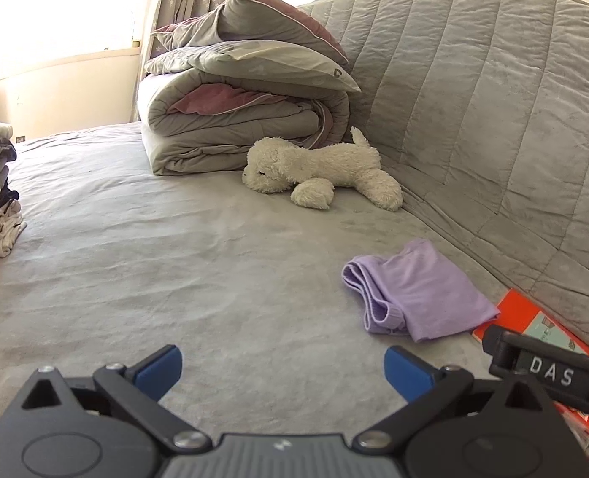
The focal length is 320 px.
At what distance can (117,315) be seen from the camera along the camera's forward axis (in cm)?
28.6

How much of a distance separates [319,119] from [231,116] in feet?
0.794

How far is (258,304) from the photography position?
1.103 feet

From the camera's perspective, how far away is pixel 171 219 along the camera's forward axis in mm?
477

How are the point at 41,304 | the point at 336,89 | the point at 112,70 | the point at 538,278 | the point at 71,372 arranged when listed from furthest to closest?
the point at 112,70 > the point at 336,89 > the point at 538,278 > the point at 41,304 > the point at 71,372

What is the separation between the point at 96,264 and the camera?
0.352 m

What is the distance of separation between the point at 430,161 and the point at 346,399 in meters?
0.555

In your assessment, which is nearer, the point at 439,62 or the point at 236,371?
the point at 236,371

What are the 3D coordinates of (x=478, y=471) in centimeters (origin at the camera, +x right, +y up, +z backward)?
(3.6, -4.3, -4.0)

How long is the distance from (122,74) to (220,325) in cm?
236.4

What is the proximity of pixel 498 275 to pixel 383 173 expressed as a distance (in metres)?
0.303

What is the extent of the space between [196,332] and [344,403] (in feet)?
0.505

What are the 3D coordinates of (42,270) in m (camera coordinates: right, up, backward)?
(-0.333, -0.032, -0.320)

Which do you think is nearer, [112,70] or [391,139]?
[391,139]

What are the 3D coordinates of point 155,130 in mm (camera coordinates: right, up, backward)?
(-301, 248, -624)

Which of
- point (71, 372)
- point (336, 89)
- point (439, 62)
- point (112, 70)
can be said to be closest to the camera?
point (71, 372)

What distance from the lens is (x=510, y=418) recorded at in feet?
0.176

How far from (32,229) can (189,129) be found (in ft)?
1.310

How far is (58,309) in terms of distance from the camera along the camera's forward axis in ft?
0.891

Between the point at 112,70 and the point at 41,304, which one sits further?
the point at 112,70

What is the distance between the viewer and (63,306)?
0.277 metres

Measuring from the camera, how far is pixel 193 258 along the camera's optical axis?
1.299 feet

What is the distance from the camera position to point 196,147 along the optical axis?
674 millimetres
